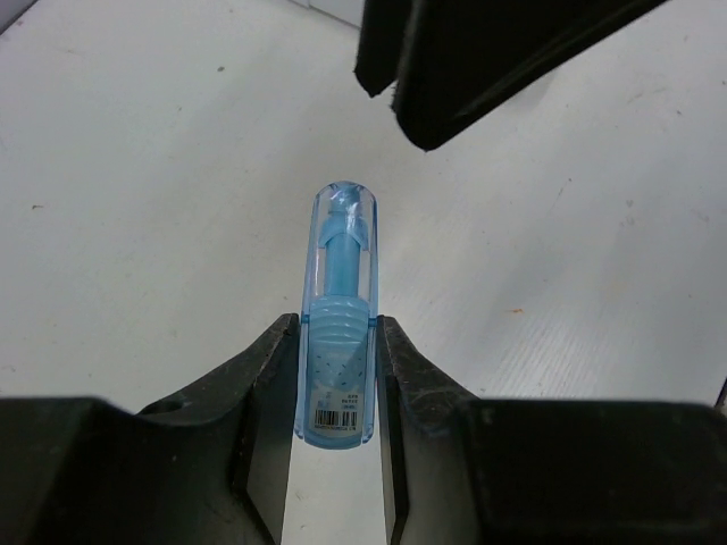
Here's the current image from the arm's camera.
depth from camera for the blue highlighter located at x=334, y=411 138 mm
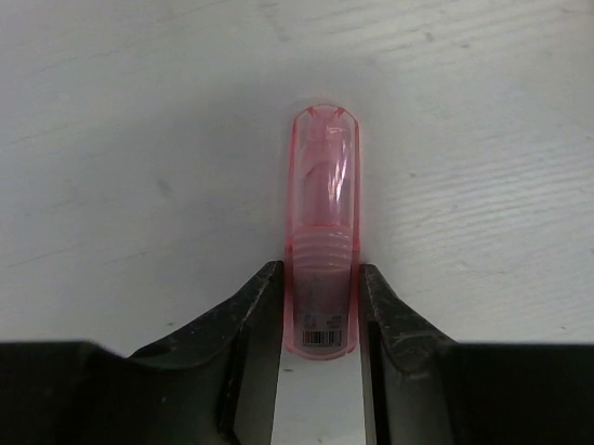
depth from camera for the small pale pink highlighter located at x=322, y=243 140 mm
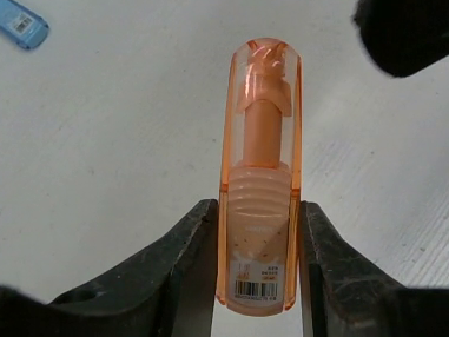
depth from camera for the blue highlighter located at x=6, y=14 346 mm
